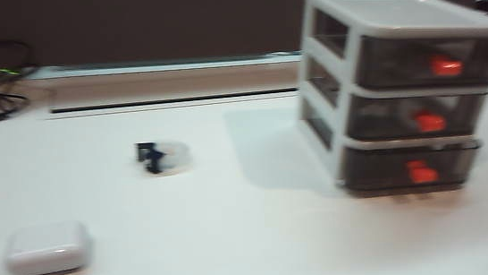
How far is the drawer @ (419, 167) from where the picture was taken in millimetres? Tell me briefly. I'd estimate 374 mm.
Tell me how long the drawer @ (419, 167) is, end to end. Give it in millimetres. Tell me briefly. About 123 mm.
